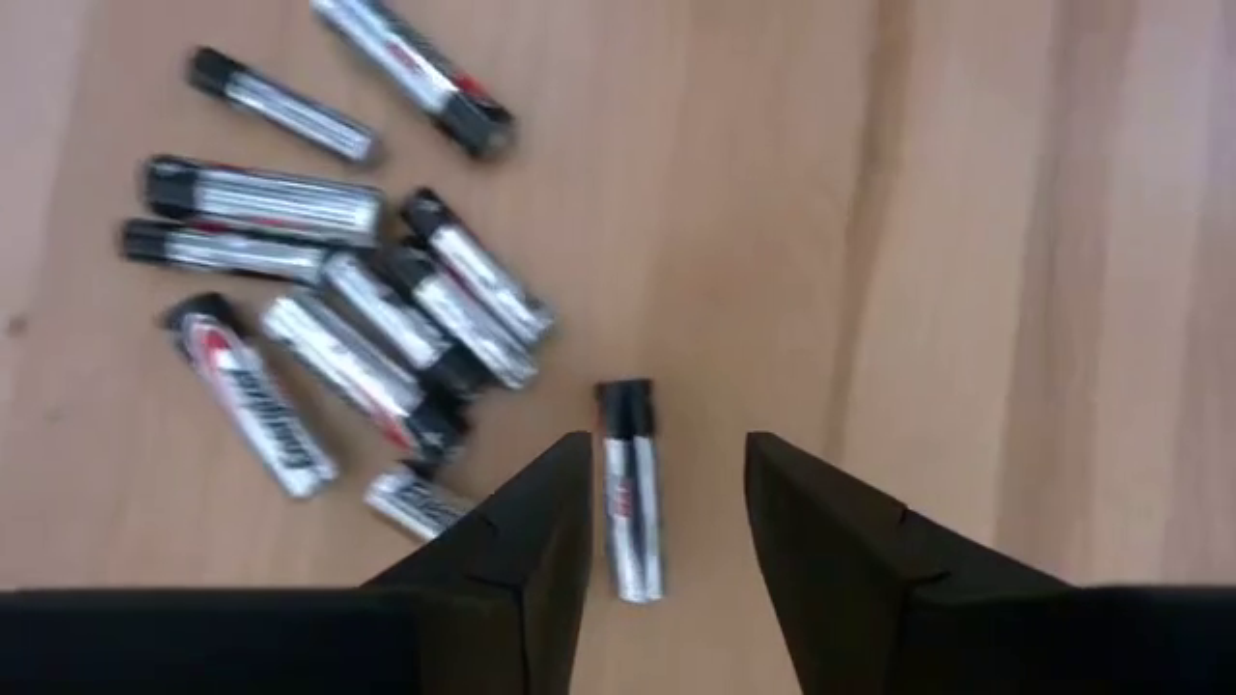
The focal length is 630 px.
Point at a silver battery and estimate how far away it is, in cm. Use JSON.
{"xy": [406, 499], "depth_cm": 13.5}
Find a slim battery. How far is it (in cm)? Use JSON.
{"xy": [221, 195], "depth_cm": 13.3}
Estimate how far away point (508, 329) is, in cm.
14.1
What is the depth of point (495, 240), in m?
0.148
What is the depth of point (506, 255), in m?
0.148
